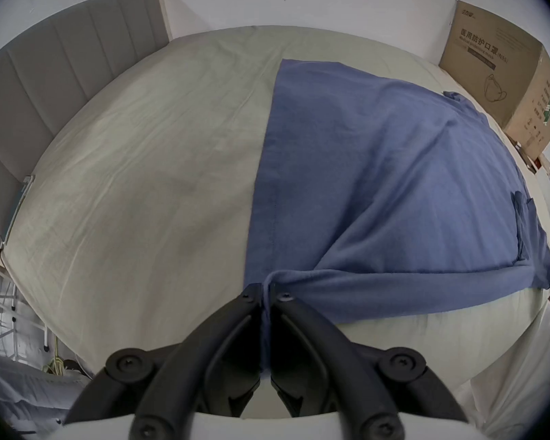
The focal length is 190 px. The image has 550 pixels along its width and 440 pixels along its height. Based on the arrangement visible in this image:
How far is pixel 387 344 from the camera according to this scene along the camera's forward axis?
11.0 cm

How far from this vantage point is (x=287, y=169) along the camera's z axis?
0.174m

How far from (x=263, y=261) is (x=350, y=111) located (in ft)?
0.720

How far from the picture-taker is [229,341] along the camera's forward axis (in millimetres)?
64

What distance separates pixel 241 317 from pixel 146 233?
12.0 centimetres

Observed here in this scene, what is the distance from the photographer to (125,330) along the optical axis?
4.09 inches

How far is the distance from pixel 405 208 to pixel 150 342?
0.771 ft

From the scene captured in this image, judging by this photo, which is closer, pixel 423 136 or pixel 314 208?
pixel 314 208

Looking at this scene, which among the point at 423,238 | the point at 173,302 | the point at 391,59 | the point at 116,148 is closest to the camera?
the point at 173,302

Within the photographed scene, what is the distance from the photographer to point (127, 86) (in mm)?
312

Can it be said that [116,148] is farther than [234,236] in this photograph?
Yes

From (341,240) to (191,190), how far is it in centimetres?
13.3

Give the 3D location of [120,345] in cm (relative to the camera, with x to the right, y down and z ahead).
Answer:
(-11.6, 10.0, 9.8)

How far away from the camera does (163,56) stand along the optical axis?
1.360ft

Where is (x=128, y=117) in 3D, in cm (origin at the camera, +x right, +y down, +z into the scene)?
(-24.9, -17.1, 23.4)

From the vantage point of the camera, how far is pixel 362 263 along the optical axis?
0.433ft

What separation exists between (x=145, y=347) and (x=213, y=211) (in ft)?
0.399

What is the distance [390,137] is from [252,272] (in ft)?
0.712

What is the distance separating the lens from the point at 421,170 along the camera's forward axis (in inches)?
6.93

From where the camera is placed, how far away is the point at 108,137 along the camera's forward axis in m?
0.211

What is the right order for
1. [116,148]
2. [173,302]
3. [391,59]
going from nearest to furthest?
[173,302] < [116,148] < [391,59]

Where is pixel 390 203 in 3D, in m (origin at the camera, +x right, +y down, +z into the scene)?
(0.105, -0.014, 0.156)
